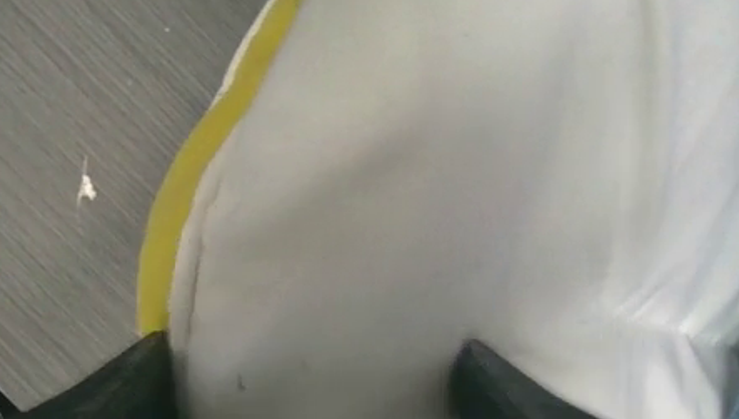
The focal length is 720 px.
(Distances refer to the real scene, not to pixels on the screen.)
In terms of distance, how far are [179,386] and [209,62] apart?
235 millimetres

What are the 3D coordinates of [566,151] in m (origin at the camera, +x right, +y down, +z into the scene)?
(0.041, -0.012, 0.157)

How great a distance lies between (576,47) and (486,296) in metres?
0.06

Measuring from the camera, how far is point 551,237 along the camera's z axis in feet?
0.52

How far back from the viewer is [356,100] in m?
0.13

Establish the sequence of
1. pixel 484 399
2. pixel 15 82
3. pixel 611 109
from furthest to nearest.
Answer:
pixel 15 82, pixel 611 109, pixel 484 399

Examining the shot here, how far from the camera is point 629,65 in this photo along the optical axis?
16.6 cm

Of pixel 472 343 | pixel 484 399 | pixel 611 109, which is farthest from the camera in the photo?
pixel 611 109

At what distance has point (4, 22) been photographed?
33.3 cm

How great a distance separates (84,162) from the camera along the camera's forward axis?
0.34 meters

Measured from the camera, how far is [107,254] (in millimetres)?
335

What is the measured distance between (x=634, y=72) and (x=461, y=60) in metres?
0.05

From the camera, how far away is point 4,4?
334mm

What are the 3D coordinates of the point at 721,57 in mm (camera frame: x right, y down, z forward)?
(85, -36, 183)

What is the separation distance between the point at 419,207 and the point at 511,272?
27 millimetres

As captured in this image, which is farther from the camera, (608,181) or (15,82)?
(15,82)

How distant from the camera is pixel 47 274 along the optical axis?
333 mm

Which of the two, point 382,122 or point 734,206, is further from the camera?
point 734,206

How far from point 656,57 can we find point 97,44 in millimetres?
257

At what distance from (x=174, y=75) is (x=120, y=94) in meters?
0.03

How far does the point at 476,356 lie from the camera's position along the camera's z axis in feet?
0.42

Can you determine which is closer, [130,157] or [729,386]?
[729,386]

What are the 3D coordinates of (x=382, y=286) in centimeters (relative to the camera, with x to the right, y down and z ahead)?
(0.2, 1.5, 13.5)
